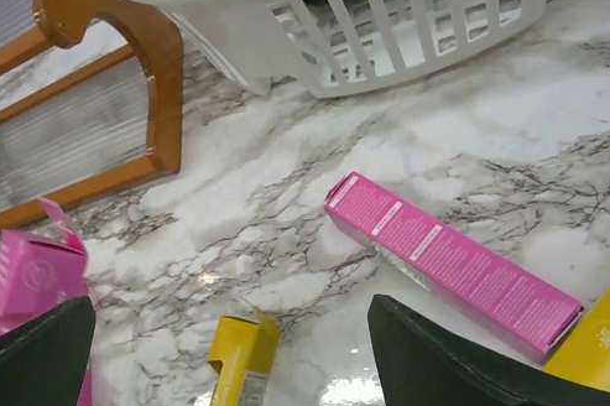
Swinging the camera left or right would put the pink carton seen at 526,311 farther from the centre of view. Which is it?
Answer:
left
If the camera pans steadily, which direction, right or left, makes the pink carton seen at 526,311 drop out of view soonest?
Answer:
left
